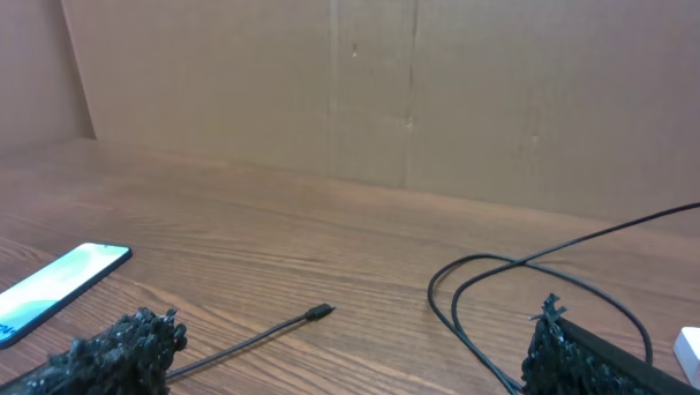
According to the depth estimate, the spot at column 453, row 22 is 21.2 in from the camera.
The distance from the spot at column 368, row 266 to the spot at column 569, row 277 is 9.0 in.
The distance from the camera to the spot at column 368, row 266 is 17.6 in.
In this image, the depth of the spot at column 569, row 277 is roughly 16.5 in.
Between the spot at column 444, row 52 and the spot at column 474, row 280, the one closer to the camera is the spot at column 474, row 280.
